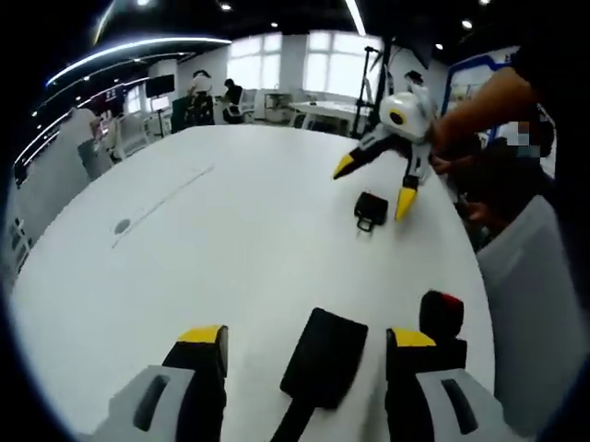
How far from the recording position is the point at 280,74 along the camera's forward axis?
10.517ft

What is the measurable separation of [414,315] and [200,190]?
402mm

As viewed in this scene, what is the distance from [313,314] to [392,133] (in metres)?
0.293

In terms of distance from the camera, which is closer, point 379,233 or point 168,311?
point 168,311

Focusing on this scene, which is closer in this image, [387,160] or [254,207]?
[254,207]

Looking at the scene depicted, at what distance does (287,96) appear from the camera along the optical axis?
351.0 cm

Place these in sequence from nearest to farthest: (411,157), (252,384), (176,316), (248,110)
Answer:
1. (252,384)
2. (176,316)
3. (411,157)
4. (248,110)

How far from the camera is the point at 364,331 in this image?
140 millimetres

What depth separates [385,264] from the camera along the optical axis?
0.238 meters

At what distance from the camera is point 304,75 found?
324.8cm

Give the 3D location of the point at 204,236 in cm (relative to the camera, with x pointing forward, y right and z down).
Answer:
(24.3, -13.6, 0.3)

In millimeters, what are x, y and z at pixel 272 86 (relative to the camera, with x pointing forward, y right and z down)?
(3541, -719, -3444)

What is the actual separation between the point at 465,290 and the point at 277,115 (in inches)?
179.95

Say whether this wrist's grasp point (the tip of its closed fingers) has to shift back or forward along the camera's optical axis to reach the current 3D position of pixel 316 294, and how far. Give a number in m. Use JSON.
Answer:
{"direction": "forward", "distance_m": 0.082}

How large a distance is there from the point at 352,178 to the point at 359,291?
30.8cm

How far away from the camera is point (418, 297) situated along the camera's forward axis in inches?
7.87

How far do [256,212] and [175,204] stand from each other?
0.158 meters

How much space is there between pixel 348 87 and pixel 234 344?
4.549 metres

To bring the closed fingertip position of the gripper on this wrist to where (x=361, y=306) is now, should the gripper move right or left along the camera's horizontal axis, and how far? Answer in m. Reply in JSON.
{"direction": "right", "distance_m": 0.058}

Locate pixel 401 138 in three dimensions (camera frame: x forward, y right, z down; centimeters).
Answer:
(26.6, 16.2, -15.9)

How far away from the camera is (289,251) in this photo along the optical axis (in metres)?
0.239

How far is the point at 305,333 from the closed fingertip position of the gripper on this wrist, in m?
0.030

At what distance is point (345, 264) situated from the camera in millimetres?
232

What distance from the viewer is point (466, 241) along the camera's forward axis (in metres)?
0.298

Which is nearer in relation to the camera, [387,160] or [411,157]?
[411,157]

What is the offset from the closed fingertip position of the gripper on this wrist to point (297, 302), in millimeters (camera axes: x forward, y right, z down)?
(72, -10, 10)

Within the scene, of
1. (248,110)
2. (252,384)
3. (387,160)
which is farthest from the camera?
(248,110)
